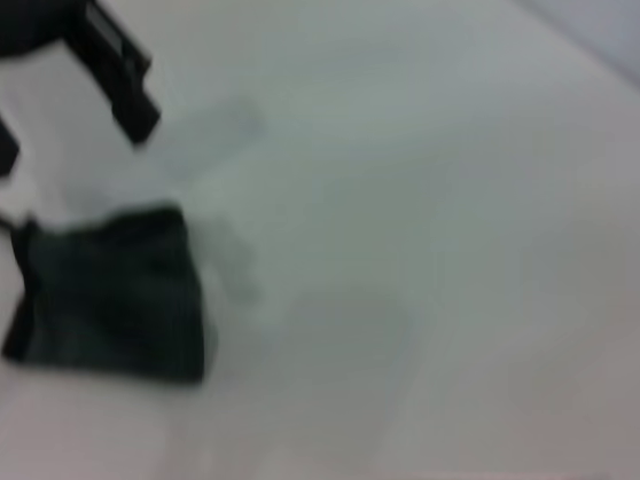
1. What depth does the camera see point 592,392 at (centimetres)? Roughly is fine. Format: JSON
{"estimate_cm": 34}
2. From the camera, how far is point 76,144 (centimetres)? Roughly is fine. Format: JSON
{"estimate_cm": 47}
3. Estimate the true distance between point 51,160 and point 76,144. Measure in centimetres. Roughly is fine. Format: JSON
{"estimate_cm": 2}
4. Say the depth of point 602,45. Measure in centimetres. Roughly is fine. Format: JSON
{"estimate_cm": 53}
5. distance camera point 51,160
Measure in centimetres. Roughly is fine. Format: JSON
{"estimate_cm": 46}
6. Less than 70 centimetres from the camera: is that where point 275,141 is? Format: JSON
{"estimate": true}
